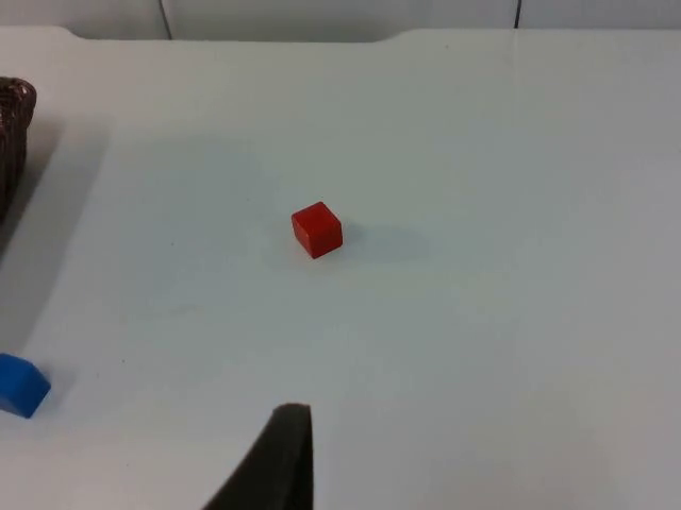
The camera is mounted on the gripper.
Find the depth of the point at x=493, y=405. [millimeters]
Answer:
424
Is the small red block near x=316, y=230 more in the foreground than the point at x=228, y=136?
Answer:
yes
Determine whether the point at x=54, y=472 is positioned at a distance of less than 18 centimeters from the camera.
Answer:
no
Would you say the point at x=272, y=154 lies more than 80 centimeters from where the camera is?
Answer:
no
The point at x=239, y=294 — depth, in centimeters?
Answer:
49.9
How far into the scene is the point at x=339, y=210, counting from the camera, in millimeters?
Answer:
550
